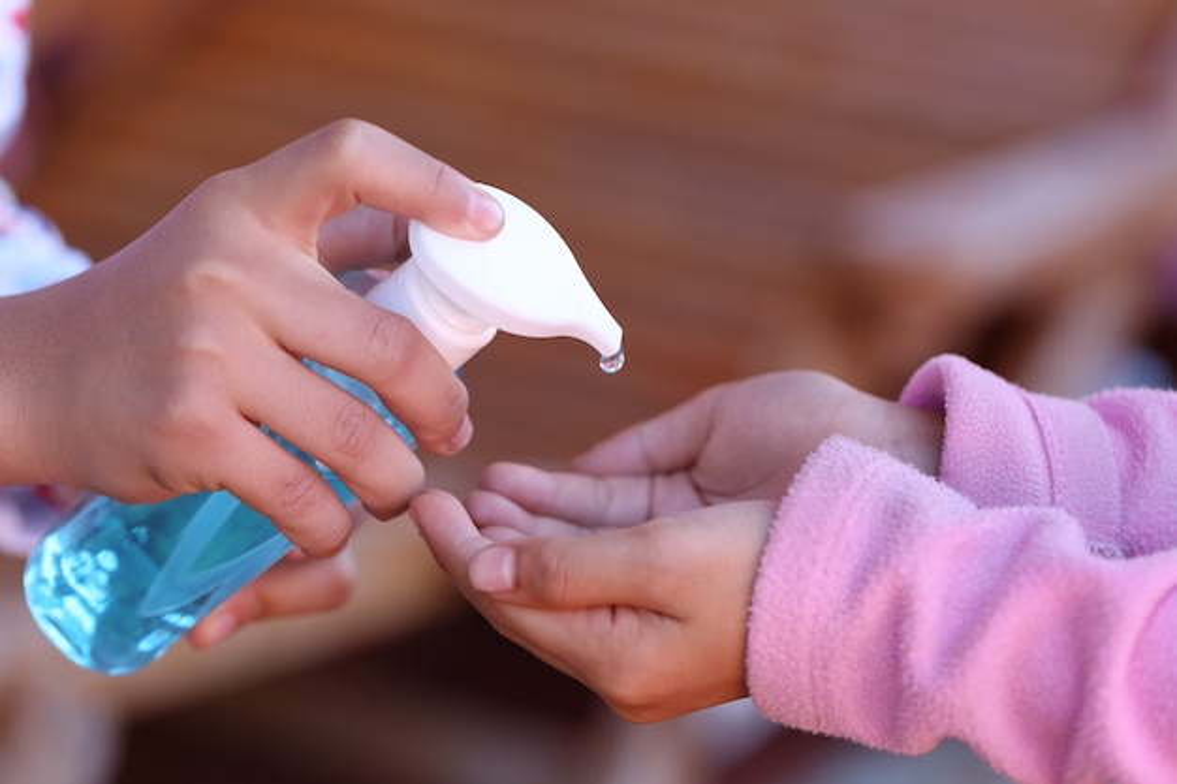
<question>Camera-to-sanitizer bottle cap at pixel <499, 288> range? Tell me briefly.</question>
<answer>The depth is 21.3 in.</answer>
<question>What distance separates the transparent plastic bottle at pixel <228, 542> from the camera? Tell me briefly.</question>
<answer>Roughly 23.9 in from the viewpoint.</answer>
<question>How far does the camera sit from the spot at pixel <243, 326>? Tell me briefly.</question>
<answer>It's roughly 21.6 in from the lens.</answer>
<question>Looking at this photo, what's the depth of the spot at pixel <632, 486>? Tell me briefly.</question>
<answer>Somewhere near 26.2 in.</answer>
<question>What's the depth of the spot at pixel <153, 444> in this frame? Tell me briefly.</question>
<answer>Its depth is about 21.8 in.</answer>
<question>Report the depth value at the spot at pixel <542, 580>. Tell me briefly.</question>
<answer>It's roughly 22.2 in from the lens.</answer>
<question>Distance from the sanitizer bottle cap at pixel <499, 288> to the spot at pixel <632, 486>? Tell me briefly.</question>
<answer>Best guess: 5.3 in.</answer>
